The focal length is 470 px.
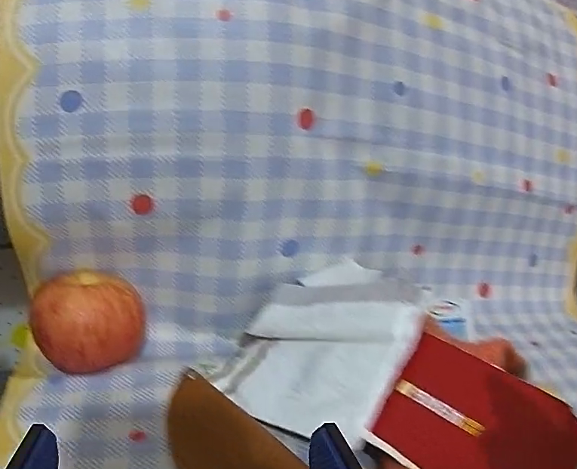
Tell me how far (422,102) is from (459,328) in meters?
0.180

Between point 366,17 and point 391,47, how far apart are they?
30 millimetres

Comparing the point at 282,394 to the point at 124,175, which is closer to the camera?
the point at 282,394

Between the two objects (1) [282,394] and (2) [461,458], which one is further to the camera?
(1) [282,394]

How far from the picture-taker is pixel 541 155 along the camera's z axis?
16.72 inches

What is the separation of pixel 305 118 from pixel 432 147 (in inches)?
4.78

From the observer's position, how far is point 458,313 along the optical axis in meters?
0.316

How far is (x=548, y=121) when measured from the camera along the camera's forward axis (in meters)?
0.422

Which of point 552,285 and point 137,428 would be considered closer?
point 137,428

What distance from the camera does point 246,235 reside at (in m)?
0.335

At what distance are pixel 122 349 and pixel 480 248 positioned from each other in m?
0.340

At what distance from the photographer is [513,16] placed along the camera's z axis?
0.401 m

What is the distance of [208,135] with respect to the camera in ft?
0.986

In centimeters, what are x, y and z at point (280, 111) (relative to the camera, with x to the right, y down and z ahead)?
(-0.3, -8.5, 31.4)

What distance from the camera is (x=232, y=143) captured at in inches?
12.10

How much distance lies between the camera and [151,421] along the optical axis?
247 millimetres

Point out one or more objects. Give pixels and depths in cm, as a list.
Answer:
- red apple [87, 323]: 27.1 cm
- red box [479, 444]: 20.0 cm

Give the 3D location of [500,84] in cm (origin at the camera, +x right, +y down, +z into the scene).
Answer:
(20.6, -14.6, 39.5)
